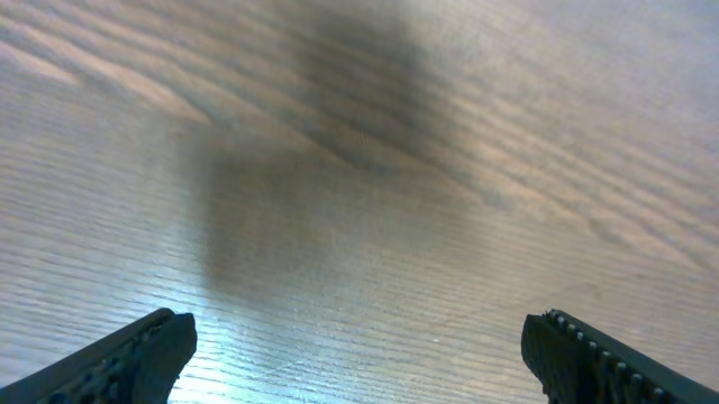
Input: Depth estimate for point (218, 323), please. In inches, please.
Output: 7.0 in
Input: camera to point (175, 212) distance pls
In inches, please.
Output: 7.0 in
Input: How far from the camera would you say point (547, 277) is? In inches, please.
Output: 9.0 in
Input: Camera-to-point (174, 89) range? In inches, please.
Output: 7.2 in
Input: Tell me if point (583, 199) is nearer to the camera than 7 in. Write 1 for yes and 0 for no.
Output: 0
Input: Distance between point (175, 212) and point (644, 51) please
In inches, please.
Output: 13.3 in
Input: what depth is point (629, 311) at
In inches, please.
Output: 9.5 in
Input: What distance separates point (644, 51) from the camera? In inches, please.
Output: 10.6 in
